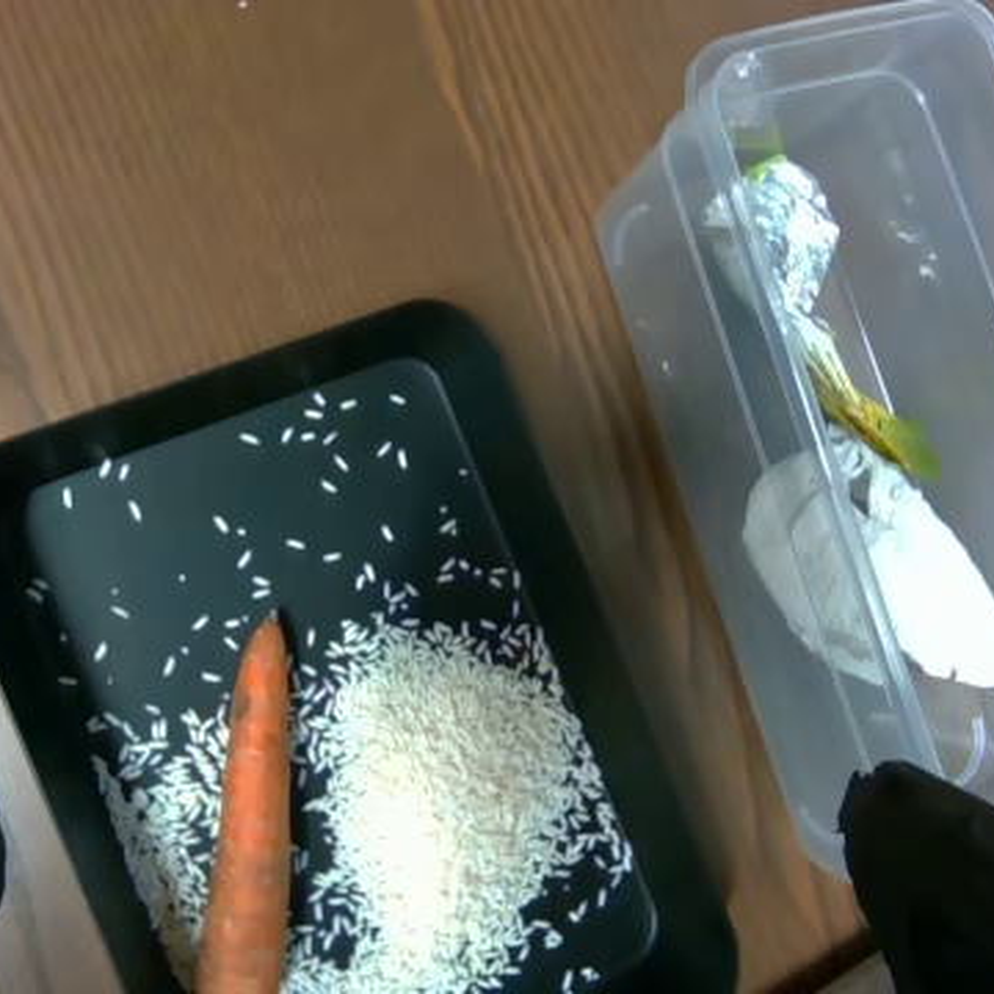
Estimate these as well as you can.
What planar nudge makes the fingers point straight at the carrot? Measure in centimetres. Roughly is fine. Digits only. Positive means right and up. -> (-6, -18)
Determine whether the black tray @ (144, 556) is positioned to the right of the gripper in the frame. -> no
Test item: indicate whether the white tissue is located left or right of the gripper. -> right
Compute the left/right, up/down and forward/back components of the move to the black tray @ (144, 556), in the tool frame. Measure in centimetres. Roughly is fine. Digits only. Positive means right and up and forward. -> (-9, -8, 20)
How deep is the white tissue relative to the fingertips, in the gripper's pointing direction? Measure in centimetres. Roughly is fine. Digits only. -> 21
